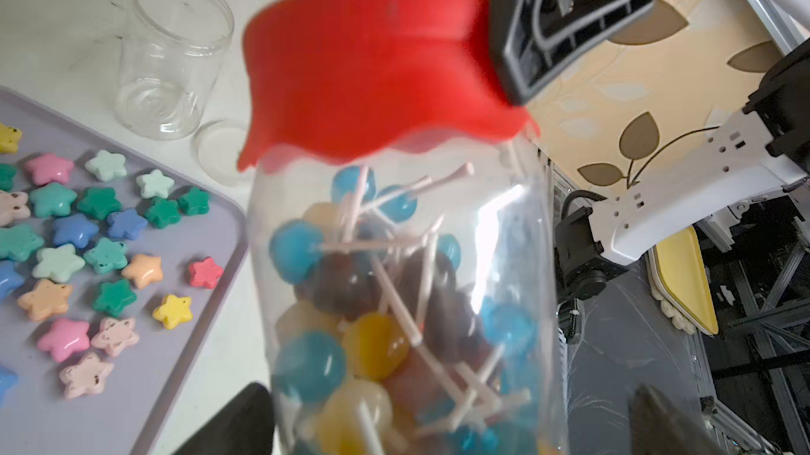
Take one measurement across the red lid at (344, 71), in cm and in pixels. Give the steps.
Real span ≈ 5.3 cm
Opposite edges: (249, 84), (489, 52)
Span in the image = √((489 - 249)² + (84 - 52)²) = 242 px
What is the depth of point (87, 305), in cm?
26.3
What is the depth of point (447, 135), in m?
0.08
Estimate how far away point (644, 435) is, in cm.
8.8
